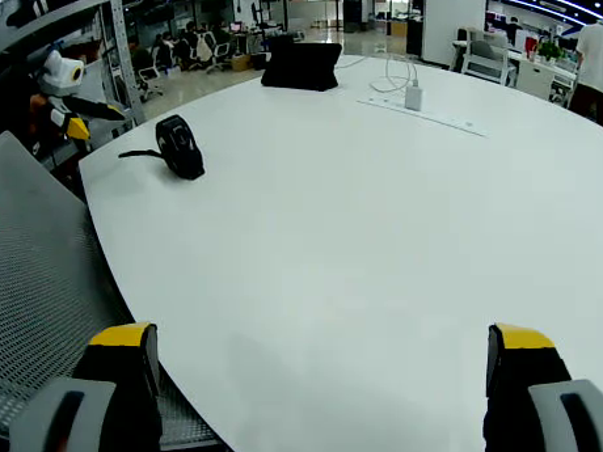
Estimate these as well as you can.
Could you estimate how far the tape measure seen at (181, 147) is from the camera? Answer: 36.6 centimetres
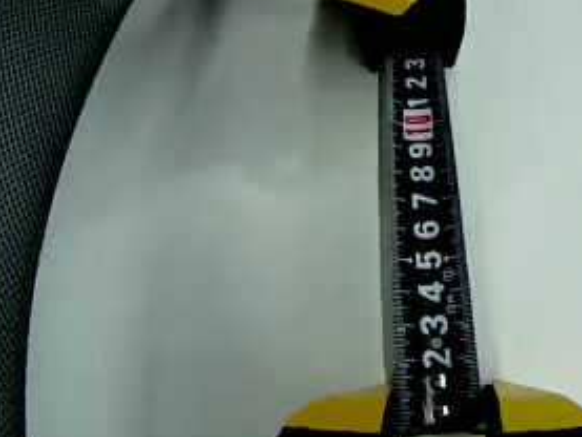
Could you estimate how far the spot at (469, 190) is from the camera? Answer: 14.3 centimetres
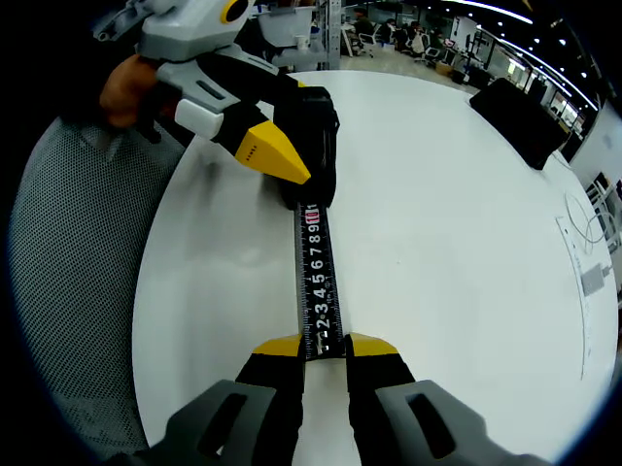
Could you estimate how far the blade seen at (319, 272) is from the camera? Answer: 13.2 centimetres
